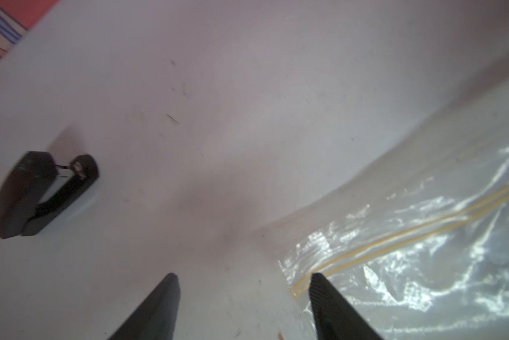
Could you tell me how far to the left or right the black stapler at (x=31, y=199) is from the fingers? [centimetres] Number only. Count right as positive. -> -18.3
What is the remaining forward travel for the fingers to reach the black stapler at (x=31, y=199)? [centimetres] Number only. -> 8.0
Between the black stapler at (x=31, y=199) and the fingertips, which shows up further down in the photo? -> the fingertips
